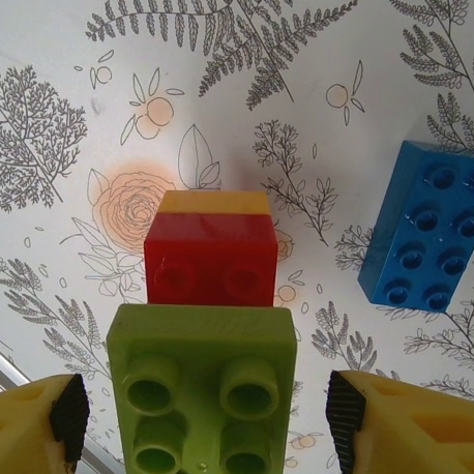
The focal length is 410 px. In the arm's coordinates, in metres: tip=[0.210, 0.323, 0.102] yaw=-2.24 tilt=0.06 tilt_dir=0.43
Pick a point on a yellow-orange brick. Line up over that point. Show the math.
Yellow-orange brick: pixel (213, 202)
Going straight down, the gripper lands at: (207, 391)
Offset right in the picture ≈ 0.001 m
Offset up in the picture ≈ 0.031 m
Picture right, in the arm's axes = (cos(yaw), sin(yaw)) = (cos(-2.24), sin(-2.24)) = (-0.620, -0.784)
Picture up, in the arm's axes = (-sin(yaw), cos(yaw)) = (0.784, -0.620)
Move = offset right · picture right + offset up · picture up = 0.001 · (-0.620, -0.784) + 0.031 · (0.784, -0.620) = (0.024, -0.020) m
New position = tip + move = (0.210, 0.323) + (0.024, -0.020) = (0.234, 0.303) m
Distance to move = √(0.024² + (-0.020)²) = 0.031 m
Lined up to begin with (within 0.02 m)? 0.031 ≥ 0.02, so no
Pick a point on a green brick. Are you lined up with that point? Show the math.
Green brick: pixel (202, 388)
Going straight down, the gripper lands at: (207, 391)
Offset right in the picture ≈ -0.001 m
Offset up in the picture ≈ 0.014 m
Picture right, in the arm's axes = (cos(yaw), sin(yaw)) = (cos(-2.24), sin(-2.24)) = (-0.620, -0.784)
Picture up, in the arm's axes = (-sin(yaw), cos(yaw)) = (0.784, -0.620)
Move = offset right · picture right + offset up · picture up = -0.001 · (-0.620, -0.784) + 0.014 · (0.784, -0.620) = (0.012, -0.008) m
New position = tip + move = (0.210, 0.323) + (0.012, -0.008) = (0.222, 0.315) m
Distance to move = √(0.012² + (-0.008)²) = 0.014 m
Lined up (within 0.02 m)? 0.014 < 0.02, so yes
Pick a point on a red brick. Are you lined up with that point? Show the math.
Red brick: pixel (210, 261)
Going straight down, the gripper lands at: (207, 391)
Offset right in the picture ≈ 0.000 m
Offset up in the picture ≈ 0.027 m
Picture right, in the arm's axes = (cos(yaw), sin(yaw)) = (cos(-2.24), sin(-2.24)) = (-0.620, -0.784)
Picture up, in the arm's axes = (-sin(yaw), cos(yaw)) = (0.784, -0.620)
Move = offset right · picture right + offset up · picture up = 0.000 · (-0.620, -0.784) + 0.027 · (0.784, -0.620) = (0.021, -0.017) m
New position = tip + move = (0.210, 0.323) + (0.021, -0.017) = (0.231, 0.306) m
Distance to move = √(0.021² + (-0.017)²) = 0.027 m
Lined up (within 0.02 m)? 0.027 ≥ 0.02, so no
